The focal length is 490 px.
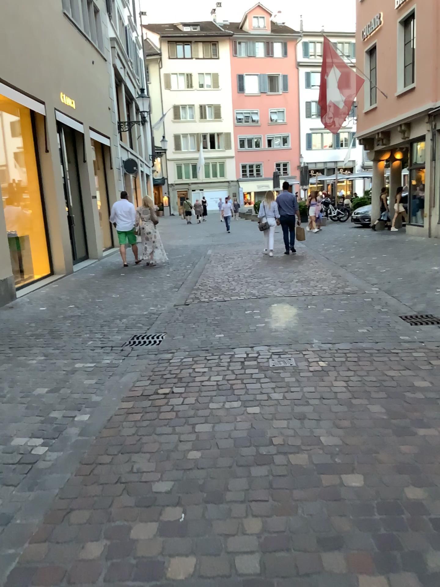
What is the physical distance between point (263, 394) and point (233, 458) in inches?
34.3

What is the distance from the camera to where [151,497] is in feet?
7.46

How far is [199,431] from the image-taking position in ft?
9.55

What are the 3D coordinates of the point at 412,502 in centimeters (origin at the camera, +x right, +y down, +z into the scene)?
(83, 92, 209)

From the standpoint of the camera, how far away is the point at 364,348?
4.25m

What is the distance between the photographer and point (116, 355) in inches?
178

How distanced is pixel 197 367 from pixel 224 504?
1.94 meters

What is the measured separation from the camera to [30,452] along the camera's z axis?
283 centimetres

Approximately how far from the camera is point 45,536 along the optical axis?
2.06 metres

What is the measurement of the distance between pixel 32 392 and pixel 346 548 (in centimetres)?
268

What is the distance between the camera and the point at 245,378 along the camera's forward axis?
3.72m

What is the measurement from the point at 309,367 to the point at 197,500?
1.88 metres

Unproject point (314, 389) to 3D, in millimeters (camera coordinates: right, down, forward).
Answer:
(664, 719, 3396)

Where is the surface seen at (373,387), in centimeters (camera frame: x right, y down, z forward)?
(107, 69, 336)

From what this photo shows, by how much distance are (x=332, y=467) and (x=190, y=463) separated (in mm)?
727

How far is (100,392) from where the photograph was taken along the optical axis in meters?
3.67

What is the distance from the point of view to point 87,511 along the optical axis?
222cm
